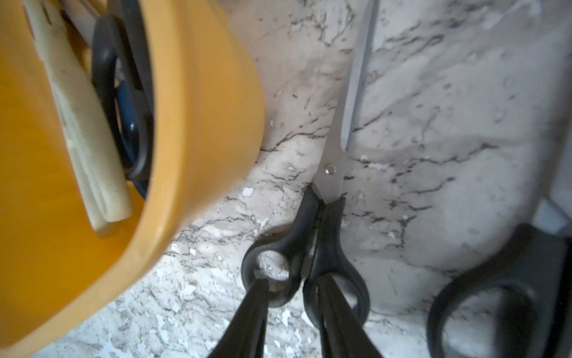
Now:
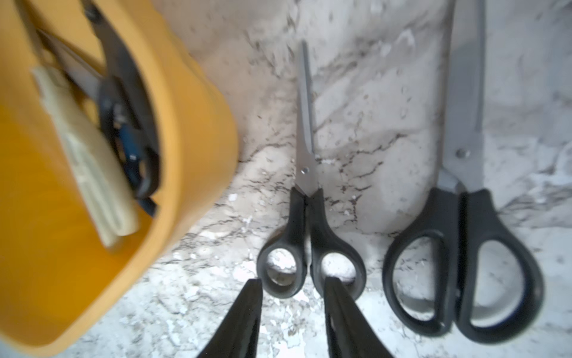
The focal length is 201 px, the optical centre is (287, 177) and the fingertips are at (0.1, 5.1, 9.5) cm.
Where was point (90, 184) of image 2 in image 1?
[78, 151]
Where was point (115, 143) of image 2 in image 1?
[114, 106]
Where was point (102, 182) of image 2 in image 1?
[86, 150]
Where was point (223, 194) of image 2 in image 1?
[237, 187]
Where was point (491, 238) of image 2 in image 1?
out of view
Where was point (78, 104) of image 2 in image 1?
[73, 51]
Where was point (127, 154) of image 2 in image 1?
[125, 122]
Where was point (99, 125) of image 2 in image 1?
[91, 77]
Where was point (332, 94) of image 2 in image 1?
[399, 77]
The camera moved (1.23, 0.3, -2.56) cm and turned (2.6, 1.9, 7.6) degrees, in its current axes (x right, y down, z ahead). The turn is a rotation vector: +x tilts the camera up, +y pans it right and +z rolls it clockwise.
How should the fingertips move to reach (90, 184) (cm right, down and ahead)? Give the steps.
In image 1: (78, 151)
Lens distortion: small
Corrected for the turn = (78, 151) rotated by (-2.6, -1.9, -7.6) degrees = (63, 189)
Disparity in x = 63 − 90 = -27 px
Pixels from centre = 63 − 287 = -224 px
Depth = (focal length × move right − pixels from centre × move ahead) / disparity = (201 × 1.23 − (-224) × (-2.56)) / (-27) = (247.23 − 573.44) / (-27) = -326.21 / (-27) = 12.1 cm
Right of the camera = (x − centre x) × depth / focal length = (90 − 287) × 12.1 / 201 = -11.9 cm
Down from the camera = (y − centre y) × depth / focal length = (184 − 177) × 12.1 / 201 = 0.4 cm
Offset = (right, down, depth) − fingertips = (-11.9, 0.4, 12.1) − (0.1, 5.1, 9.5) = (-12.0, -4.7, 2.6) cm
Is that point where the fingertips would close? no
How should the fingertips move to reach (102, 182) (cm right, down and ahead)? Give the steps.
In image 1: (86, 150)
Lens distortion: small
Corrected for the turn = (86, 150) rotated by (-2.6, -1.9, -7.6) degrees = (71, 187)
Disparity in x = 71 − 102 = -31 px
Pixels from centre = 71 − 287 = -216 px
Depth = (focal length × move right − pixels from centre × move ahead) / disparity = (201 × 1.23 − (-216) × (-2.56)) / (-31) = (247.23 − 552.96) / (-31) = -305.73 / (-31) = 9.9 cm
Right of the camera = (x − centre x) × depth / focal length = (102 − 287) × 9.9 / 201 = -9.1 cm
Down from the camera = (y − centre y) × depth / focal length = (182 − 177) × 9.9 / 201 = 0.2 cm
Offset = (right, down, depth) − fingertips = (-9.1, 0.2, 9.9) − (0.1, 5.1, 9.5) = (-9.2, -4.9, 0.4) cm
Is that point where the fingertips would close? no
